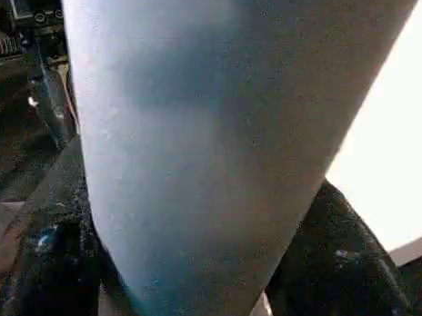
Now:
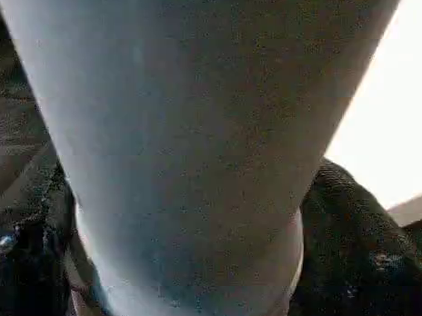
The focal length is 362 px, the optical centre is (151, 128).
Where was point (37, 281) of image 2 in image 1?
on the gripper
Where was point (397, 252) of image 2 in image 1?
on the gripper
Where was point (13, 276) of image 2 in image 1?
on the gripper
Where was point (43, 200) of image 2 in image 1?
on the gripper
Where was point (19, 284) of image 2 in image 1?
on the gripper
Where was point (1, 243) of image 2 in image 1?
on the gripper
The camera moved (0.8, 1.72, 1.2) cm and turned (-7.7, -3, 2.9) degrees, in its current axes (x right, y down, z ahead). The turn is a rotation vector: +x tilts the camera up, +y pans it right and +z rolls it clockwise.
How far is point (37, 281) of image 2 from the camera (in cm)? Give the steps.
Same point in image 1: it moves with the camera, so can't triangulate
Estimated depth ~ 6.8 cm
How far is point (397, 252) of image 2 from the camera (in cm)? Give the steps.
Same point in image 1: it moves with the camera, so can't triangulate
Estimated depth ~ 6.2 cm
